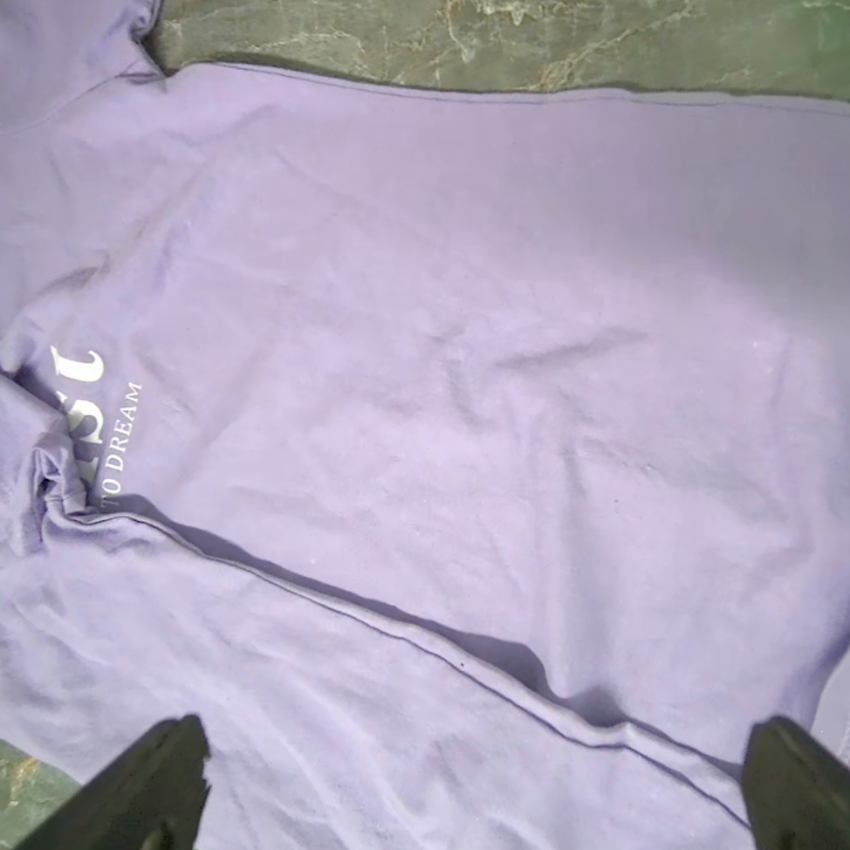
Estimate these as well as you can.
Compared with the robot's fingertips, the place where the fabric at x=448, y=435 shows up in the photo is higher.
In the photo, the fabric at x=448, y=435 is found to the left of the gripper.
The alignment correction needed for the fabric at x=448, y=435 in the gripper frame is 0.013 m to the left and 0.035 m down.
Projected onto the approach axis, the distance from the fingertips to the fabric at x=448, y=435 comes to 0.165 m.
